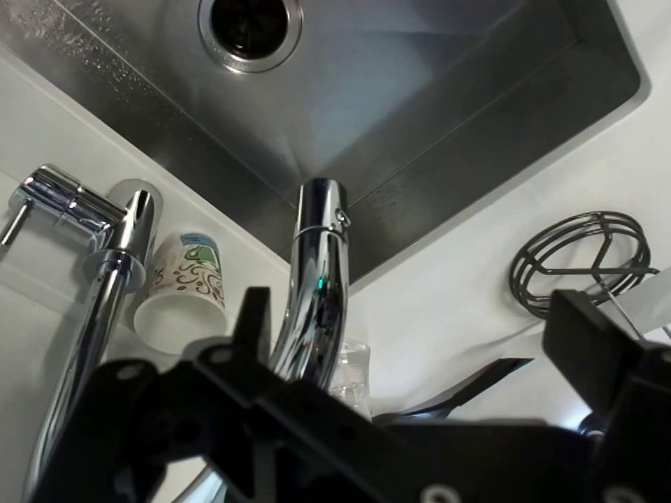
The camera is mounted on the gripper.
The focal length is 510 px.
Determine whether point (200,100) is located at a distance greater than 26 cm from the camera. Answer yes or no. Yes
Is the camera closer to point (561,321) than to point (114,228)? Answer yes or no. Yes
How distant is point (561,321) from point (616,222)? Report lengths in cm. 56.6 cm
